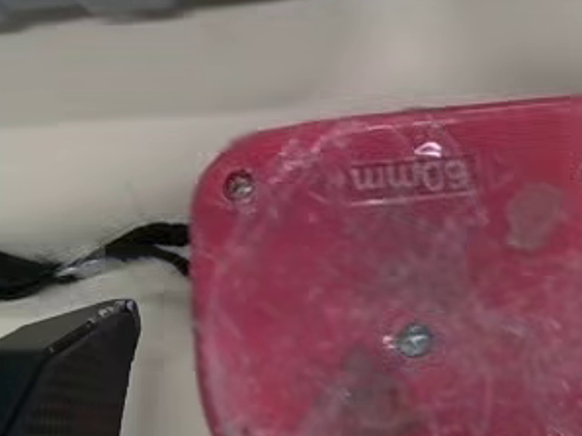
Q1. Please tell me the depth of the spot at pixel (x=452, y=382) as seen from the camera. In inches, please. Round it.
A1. 3

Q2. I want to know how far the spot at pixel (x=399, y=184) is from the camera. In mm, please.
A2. 94

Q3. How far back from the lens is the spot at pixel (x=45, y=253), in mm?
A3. 113

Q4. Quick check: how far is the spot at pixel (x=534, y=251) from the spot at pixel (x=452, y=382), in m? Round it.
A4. 0.02

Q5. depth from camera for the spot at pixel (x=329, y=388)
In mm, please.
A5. 90

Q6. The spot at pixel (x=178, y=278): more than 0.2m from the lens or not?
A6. No.

